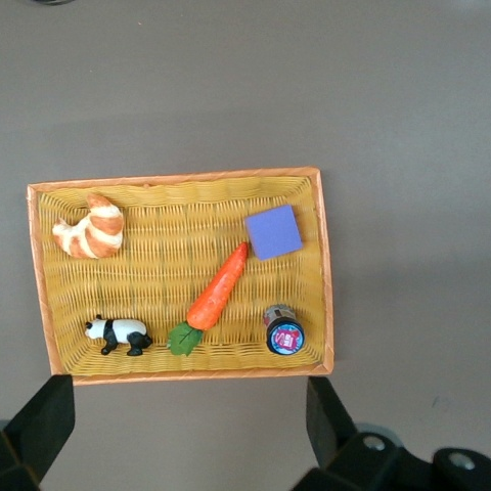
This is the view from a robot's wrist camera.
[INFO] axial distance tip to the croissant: 389 mm
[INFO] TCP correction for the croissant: 154 mm to the left, 48 mm up
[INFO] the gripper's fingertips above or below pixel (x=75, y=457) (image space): above
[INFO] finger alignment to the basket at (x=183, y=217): 37 mm to the left, 73 mm up
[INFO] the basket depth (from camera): 591 mm
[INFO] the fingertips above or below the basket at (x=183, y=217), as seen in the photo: below
